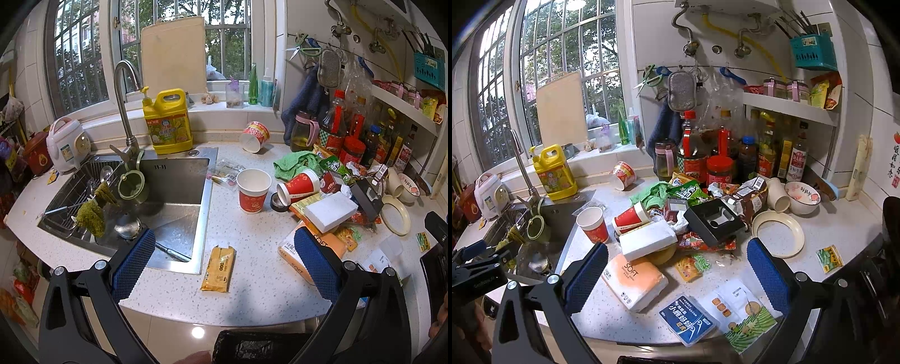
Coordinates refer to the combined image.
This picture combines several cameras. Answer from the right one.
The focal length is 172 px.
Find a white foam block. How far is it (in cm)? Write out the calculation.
Pixel: (648, 238)
Endpoints: (621, 250), (672, 229)
Size in pixels = √((672 - 621)² + (250 - 229)²) = 55 px
Real size ≈ 9.9 cm
Depth = focal length · real size / size in pixels = 172 · 9.9 / 55 = 31.0 cm
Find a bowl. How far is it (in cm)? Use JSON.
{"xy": [803, 196], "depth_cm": 45.2}
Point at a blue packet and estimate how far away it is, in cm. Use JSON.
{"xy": [687, 319], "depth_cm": 21.8}
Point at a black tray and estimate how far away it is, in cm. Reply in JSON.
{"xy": [714, 221], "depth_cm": 35.2}
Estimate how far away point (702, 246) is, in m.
0.344
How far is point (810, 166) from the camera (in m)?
0.492
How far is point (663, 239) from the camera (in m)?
0.290
